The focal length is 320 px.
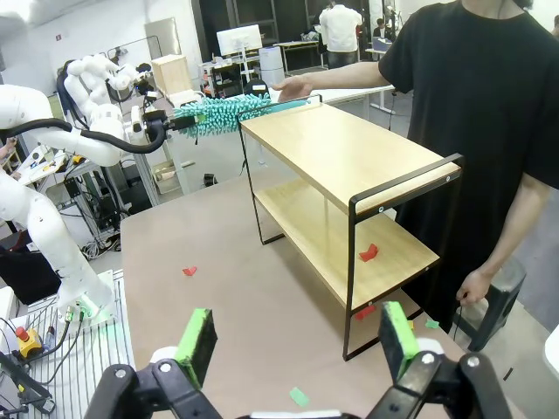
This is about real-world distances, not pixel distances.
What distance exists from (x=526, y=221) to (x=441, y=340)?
0.309 meters

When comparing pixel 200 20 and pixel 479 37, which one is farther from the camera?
pixel 200 20

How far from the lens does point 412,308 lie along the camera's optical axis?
0.612 m

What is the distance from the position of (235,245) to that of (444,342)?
1.885 ft

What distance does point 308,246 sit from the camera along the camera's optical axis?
22.85 inches

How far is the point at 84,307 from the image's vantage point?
819 mm

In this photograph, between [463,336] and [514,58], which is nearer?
[514,58]

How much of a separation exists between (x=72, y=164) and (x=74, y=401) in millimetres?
1853

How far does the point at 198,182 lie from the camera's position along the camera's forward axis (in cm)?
297.4

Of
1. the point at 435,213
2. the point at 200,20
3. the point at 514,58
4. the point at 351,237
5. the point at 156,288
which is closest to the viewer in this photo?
the point at 351,237

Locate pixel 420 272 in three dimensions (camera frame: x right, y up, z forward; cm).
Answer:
(24.3, -9.6, 49.5)

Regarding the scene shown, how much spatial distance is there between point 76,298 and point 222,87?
4.734 meters

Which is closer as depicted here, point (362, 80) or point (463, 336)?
point (362, 80)

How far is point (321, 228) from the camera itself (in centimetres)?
61.9

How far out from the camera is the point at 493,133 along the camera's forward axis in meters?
0.488

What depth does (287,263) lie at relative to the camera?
77.6cm

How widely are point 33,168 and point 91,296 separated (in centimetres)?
180.6

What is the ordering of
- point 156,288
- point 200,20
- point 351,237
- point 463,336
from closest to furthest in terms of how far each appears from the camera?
point 351,237 → point 156,288 → point 463,336 → point 200,20

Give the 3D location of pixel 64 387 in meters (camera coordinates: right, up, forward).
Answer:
(-0.604, -0.483, 0.650)

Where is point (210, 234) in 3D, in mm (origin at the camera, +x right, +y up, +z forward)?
(-198, -53, 909)

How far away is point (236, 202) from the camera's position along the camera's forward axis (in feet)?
3.342

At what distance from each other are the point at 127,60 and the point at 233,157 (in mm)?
3765

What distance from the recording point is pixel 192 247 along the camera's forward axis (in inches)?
34.32
